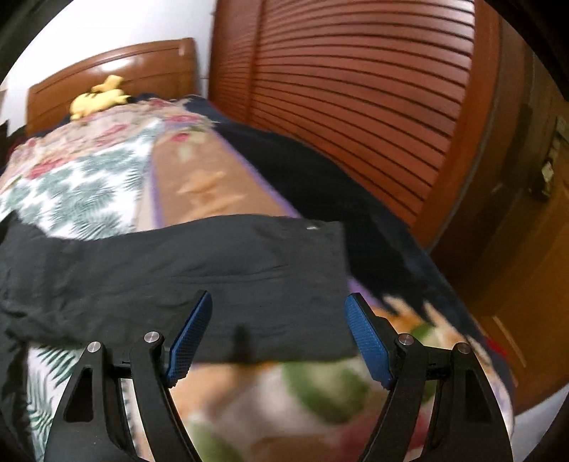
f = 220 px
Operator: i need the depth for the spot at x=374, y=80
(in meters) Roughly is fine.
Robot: Approximately 0.24 meters.
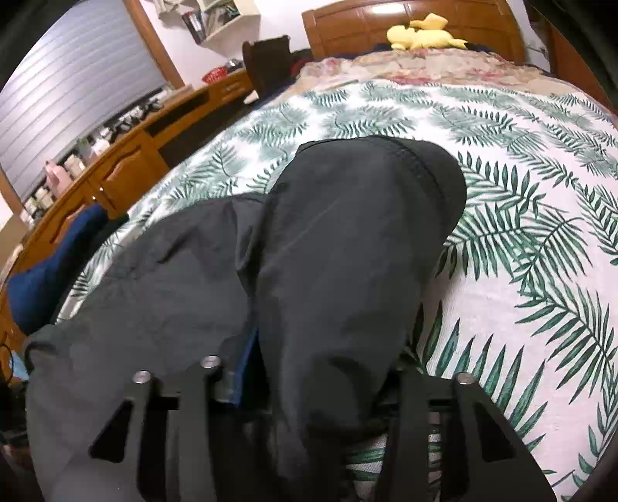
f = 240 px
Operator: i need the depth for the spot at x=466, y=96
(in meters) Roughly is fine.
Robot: Approximately 0.32 meters.
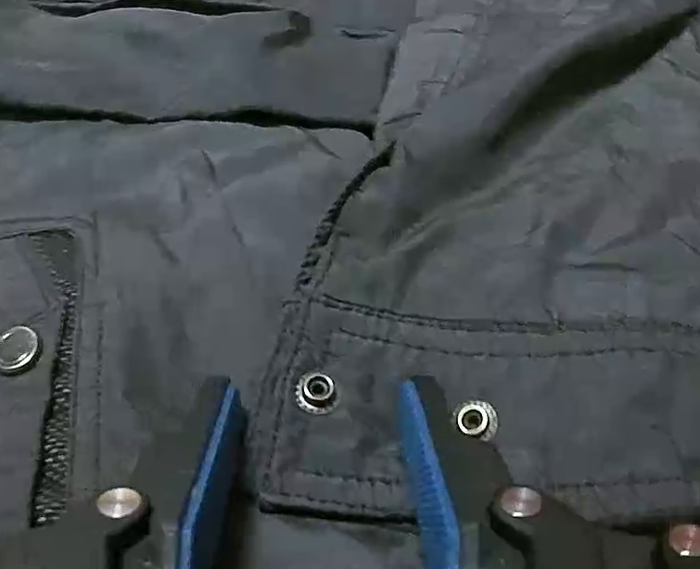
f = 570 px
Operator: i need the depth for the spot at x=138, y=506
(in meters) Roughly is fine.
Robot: Approximately 0.07 meters.
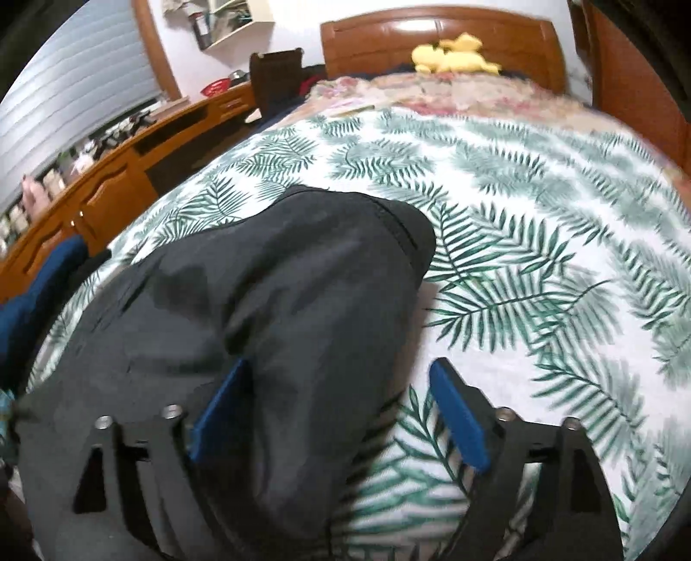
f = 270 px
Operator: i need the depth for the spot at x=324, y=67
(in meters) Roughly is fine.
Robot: Approximately 1.26 meters.
